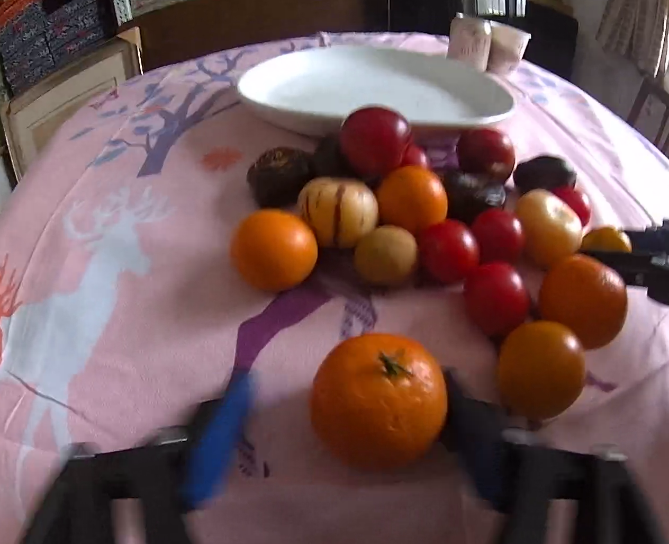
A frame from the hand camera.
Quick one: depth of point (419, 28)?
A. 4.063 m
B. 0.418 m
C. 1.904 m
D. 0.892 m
D. 0.892 m
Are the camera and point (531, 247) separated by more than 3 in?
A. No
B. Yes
B. Yes
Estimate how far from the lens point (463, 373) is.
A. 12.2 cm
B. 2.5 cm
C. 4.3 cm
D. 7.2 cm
A. 12.2 cm
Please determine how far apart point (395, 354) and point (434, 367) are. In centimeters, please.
1.5 cm
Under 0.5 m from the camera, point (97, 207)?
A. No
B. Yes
B. Yes
